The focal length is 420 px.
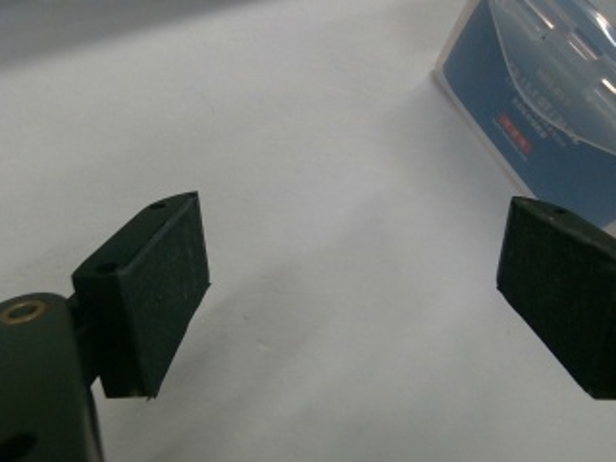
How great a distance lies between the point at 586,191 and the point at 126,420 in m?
0.175

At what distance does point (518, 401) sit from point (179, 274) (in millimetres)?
119

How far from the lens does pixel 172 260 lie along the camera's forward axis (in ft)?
0.288

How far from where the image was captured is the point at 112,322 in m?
0.072

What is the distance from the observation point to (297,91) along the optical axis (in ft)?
0.605

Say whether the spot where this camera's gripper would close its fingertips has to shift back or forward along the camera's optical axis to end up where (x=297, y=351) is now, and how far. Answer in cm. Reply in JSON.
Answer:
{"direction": "forward", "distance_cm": 2.5}

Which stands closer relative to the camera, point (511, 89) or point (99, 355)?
point (99, 355)

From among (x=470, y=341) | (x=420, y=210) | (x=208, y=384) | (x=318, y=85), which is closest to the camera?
(x=208, y=384)

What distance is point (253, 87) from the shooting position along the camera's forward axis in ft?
0.594

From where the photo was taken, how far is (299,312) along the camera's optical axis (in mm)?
139

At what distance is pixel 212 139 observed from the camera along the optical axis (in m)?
0.164

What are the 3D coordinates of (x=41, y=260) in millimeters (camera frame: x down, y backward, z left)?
(9, -131, 82)

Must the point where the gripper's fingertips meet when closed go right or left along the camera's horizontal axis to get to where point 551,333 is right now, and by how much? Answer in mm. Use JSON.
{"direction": "right", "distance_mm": 43}

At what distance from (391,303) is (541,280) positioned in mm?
62

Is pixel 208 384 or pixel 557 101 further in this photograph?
pixel 557 101

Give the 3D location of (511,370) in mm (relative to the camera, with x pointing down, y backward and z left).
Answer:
(49, -142, -71)

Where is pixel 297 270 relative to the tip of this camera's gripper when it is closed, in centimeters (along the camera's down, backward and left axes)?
(1.8, -3.8, 1.3)

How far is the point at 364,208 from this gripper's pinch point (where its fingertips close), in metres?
0.057

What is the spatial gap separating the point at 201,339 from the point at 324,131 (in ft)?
0.319

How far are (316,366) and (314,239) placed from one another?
4.5 cm

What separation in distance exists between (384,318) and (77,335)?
0.323ft

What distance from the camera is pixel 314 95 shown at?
185mm

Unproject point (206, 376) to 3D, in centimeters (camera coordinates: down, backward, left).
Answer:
(4.3, -12.4, 3.0)

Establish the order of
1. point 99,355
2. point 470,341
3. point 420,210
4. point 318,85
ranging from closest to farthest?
point 99,355
point 470,341
point 420,210
point 318,85

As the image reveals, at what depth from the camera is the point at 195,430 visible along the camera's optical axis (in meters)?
0.117

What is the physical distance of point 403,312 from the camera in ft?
0.476

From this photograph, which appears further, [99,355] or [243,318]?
[243,318]
